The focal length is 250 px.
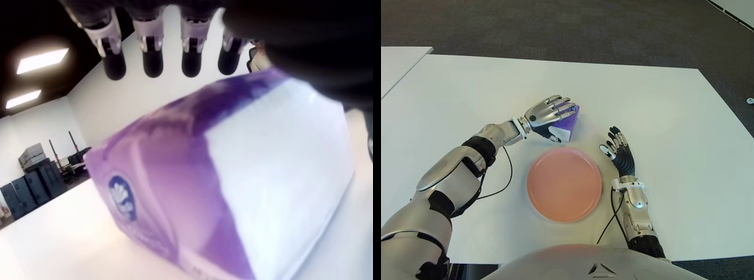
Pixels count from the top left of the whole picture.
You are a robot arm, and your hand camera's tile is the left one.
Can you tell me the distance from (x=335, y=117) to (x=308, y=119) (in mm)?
32

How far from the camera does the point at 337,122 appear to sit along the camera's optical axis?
0.310 feet

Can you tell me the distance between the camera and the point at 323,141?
8.3cm

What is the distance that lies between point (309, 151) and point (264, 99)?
0.029m

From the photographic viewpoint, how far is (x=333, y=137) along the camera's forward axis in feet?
0.294

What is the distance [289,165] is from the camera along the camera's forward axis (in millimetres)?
67

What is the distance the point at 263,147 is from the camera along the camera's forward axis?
0.060m

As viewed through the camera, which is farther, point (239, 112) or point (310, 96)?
point (310, 96)

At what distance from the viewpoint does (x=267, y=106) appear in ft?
0.205

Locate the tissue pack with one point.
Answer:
[233,193]

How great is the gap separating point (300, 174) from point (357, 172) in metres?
0.075

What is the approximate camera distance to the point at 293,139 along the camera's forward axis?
6.9cm

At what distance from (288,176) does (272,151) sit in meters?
0.012

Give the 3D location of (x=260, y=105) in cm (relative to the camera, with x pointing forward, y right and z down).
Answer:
(6.1, 1.9, -0.9)

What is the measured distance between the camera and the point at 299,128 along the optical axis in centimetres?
7.2

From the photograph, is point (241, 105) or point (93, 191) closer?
point (241, 105)

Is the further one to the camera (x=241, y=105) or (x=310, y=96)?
(x=310, y=96)

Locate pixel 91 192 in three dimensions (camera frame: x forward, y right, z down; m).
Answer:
(0.369, -0.152, 0.083)
